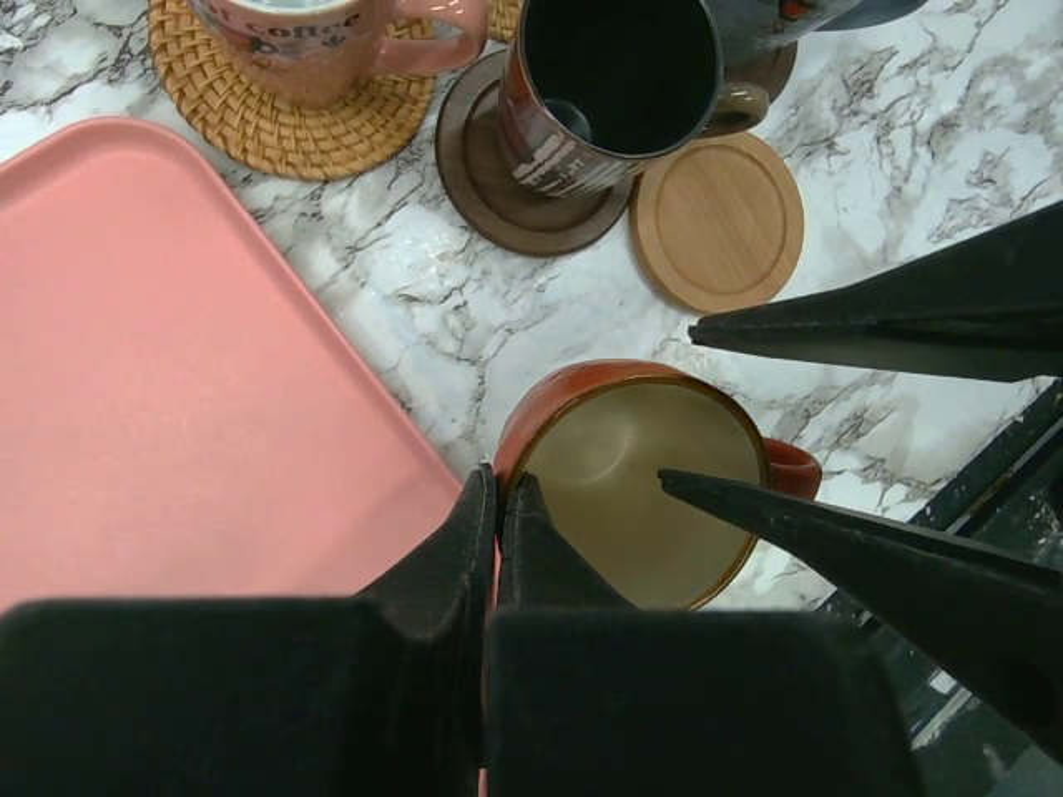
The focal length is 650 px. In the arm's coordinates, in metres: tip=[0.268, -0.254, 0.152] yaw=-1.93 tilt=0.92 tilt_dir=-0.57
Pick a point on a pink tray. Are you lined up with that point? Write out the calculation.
Pink tray: pixel (201, 440)
Going straight down, the gripper lands at: (439, 458)
Gap right in the picture ≈ -0.090 m
Gap up in the picture ≈ 0.008 m
Picture right, in the arm's axes = (cos(yaw), sin(yaw)) = (cos(-1.93), sin(-1.93)) = (-0.352, -0.936)
Picture up, in the arm's axes = (-sin(yaw), cos(yaw)) = (0.936, -0.352)
Move = gap right × picture right + gap up × picture up = -0.090 × (-0.352, -0.936) + 0.008 × (0.936, -0.352) = (0.039, 0.081) m
New position = tip + move = (0.268, -0.254) + (0.039, 0.081) = (0.307, -0.173) m
Length of the move = √(0.039² + 0.081²) = 0.090 m
Lined up (within 0.02 m)? 0.090 ≥ 0.02, so no
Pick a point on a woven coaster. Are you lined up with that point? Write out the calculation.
Woven coaster: pixel (286, 140)
Going straight down, the gripper lands at: (439, 458)
Gap right in the picture ≈ -0.060 m
Gap up in the picture ≈ 0.125 m
Picture right, in the arm's axes = (cos(yaw), sin(yaw)) = (cos(-1.93), sin(-1.93)) = (-0.352, -0.936)
Picture up, in the arm's axes = (-sin(yaw), cos(yaw)) = (0.936, -0.352)
Move = gap right × picture right + gap up × picture up = -0.060 × (-0.352, -0.936) + 0.125 × (0.936, -0.352) = (0.138, 0.012) m
New position = tip + move = (0.268, -0.254) + (0.138, 0.012) = (0.406, -0.242) m
Length of the move = √(0.138² + 0.012²) = 0.139 m
Lined up (within 0.02 m)? 0.139 ≥ 0.02, so no
